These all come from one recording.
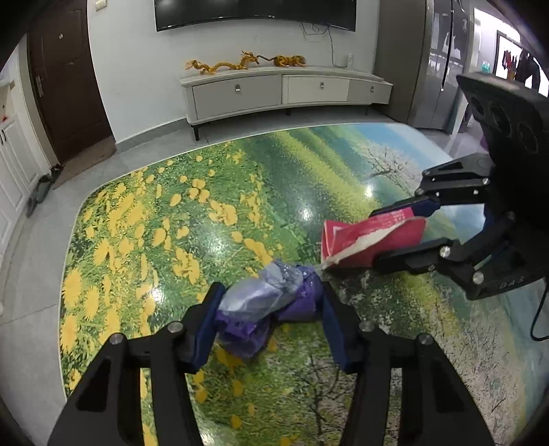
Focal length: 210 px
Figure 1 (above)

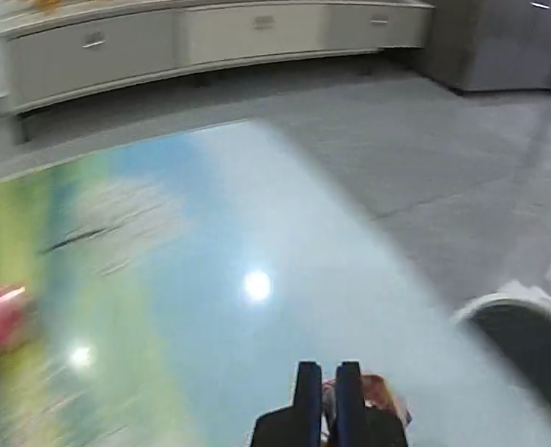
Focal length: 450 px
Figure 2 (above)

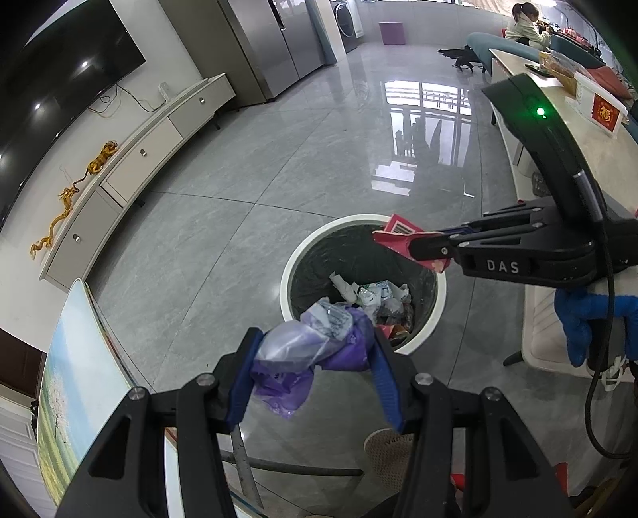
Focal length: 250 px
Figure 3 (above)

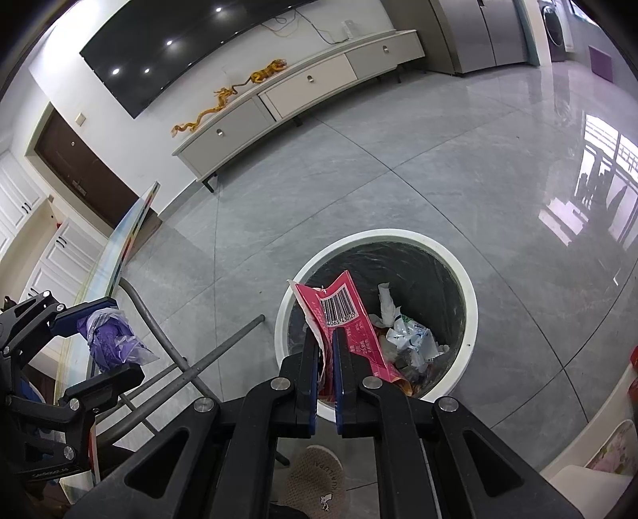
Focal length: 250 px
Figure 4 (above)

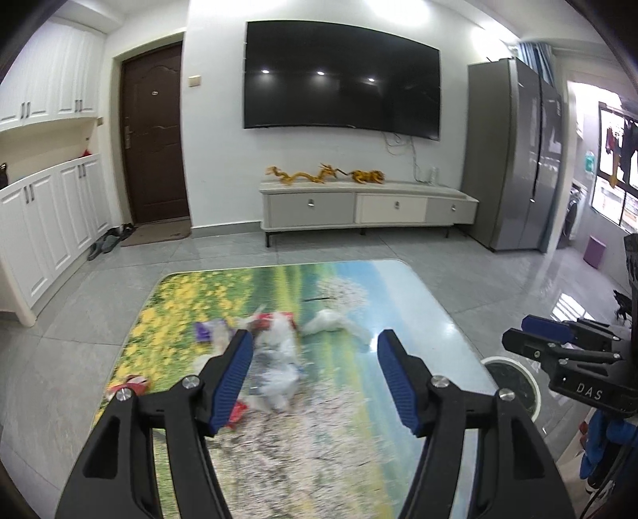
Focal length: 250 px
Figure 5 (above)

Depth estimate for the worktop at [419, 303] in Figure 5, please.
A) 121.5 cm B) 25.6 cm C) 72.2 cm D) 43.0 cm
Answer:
D
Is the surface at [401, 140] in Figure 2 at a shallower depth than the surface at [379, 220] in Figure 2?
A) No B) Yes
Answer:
A
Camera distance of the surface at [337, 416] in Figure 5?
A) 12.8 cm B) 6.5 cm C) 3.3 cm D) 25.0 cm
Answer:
D
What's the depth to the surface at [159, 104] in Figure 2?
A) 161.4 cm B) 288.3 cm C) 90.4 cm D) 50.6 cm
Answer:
A
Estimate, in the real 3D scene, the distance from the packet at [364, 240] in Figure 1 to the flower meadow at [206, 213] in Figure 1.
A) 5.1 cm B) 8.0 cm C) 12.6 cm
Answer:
C
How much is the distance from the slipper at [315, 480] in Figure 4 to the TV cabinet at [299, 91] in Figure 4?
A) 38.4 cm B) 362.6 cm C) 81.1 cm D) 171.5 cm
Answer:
D
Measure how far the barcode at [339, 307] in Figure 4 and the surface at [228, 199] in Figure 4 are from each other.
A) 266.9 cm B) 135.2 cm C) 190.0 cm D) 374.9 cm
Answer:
B
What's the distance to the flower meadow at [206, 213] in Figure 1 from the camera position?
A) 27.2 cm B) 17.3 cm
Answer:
B
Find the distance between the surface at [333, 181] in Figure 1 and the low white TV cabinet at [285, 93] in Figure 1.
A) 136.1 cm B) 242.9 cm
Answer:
A
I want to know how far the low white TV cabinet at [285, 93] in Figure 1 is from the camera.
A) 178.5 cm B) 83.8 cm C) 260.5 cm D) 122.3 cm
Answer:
D
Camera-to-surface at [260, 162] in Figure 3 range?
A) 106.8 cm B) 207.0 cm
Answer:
A
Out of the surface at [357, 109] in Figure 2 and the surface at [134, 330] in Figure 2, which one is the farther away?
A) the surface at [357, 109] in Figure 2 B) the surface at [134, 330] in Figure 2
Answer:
A
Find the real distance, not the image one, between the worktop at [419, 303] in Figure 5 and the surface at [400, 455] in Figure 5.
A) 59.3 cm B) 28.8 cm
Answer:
B
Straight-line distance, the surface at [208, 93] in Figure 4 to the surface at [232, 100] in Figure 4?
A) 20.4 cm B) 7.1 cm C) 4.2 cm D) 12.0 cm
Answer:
A
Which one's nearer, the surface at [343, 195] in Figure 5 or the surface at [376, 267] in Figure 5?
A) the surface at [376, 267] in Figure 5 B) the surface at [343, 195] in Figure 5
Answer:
A
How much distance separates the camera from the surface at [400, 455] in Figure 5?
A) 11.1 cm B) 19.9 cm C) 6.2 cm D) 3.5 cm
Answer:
B
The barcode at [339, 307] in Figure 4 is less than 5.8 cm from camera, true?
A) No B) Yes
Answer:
A
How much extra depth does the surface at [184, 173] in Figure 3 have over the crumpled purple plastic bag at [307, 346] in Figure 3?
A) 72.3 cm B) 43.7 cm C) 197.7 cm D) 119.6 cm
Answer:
D
